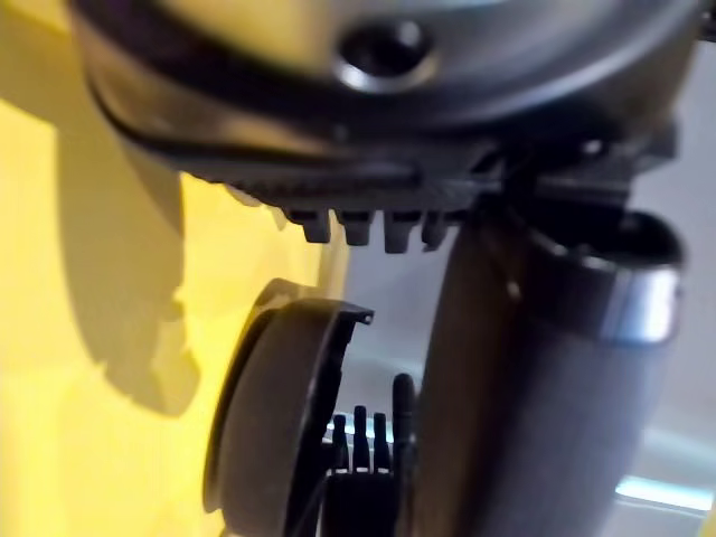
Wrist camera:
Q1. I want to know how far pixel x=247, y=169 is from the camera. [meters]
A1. 0.054 m, roughly.

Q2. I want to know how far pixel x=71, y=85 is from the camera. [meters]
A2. 0.069 m, roughly.

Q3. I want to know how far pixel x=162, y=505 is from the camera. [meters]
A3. 0.125 m, roughly.

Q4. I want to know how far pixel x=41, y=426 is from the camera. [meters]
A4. 0.075 m, roughly.

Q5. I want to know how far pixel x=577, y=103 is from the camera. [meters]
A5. 0.044 m, roughly.

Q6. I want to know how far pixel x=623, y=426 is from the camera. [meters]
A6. 0.042 m, roughly.

